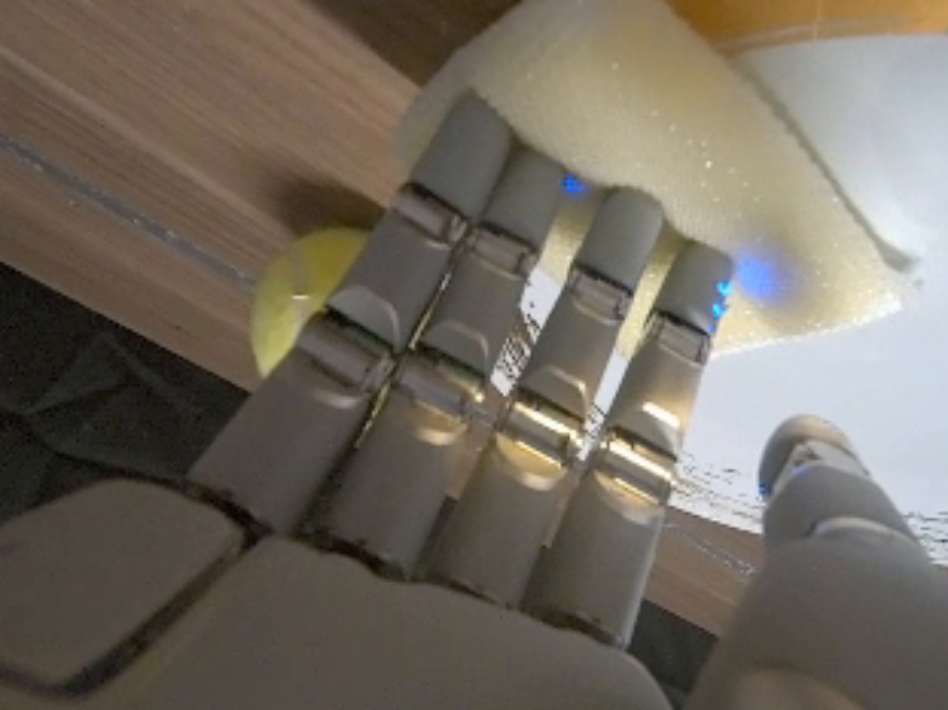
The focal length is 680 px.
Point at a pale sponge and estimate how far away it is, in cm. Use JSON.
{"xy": [693, 141], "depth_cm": 11.4}
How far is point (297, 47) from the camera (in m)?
0.136
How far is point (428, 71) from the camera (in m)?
0.128
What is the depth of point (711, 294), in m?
0.128
